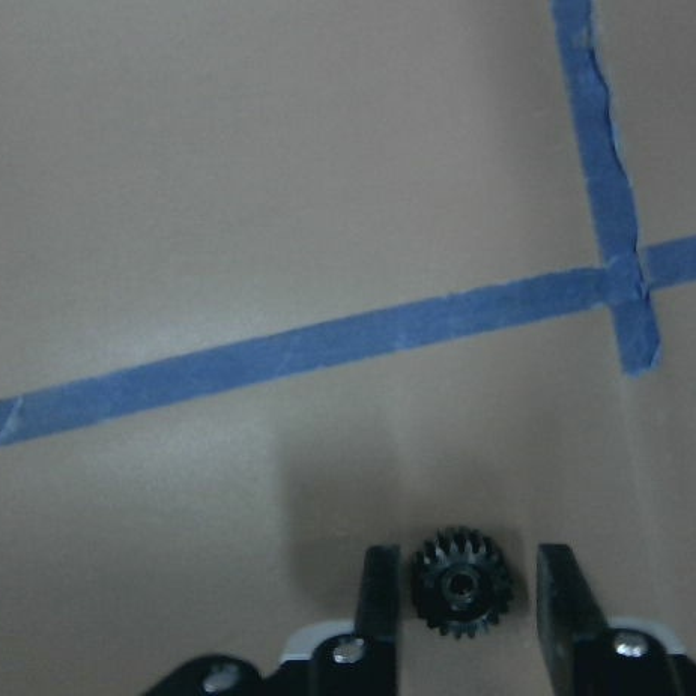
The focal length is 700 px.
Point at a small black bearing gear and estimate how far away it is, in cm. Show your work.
Position in the image: (462, 591)
Edge pixels: (462, 528), (462, 635)
Size in pixels = 635 − 528 = 107 px
Actual size ≈ 2.3 cm
Depth = focal length × actual size ÷ size in pixels = 700 × 2.3 ÷ 107 = 15.0 cm
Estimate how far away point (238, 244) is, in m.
0.153
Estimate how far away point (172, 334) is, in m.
0.154
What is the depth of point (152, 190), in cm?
15.1
